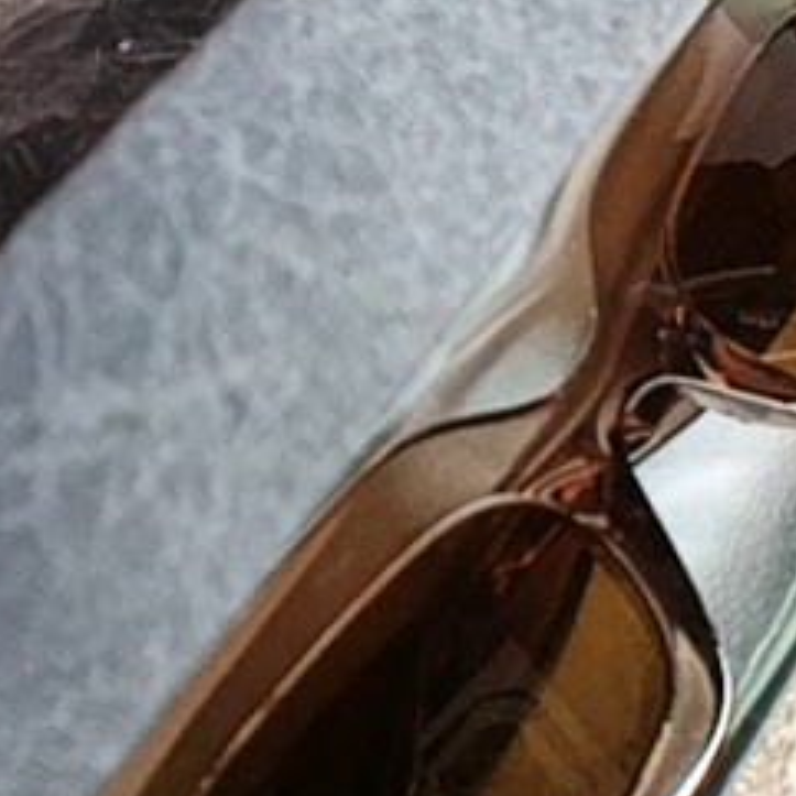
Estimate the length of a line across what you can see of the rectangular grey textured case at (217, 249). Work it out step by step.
Real span ≈ 1.6 cm
Endpoints: (101, 153), (397, 396)
Span in pixels = √((397 − 101)² + (396 − 153)²) = 383 px
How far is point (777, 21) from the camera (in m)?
0.121
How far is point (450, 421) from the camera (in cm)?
10.5
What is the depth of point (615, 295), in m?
0.109
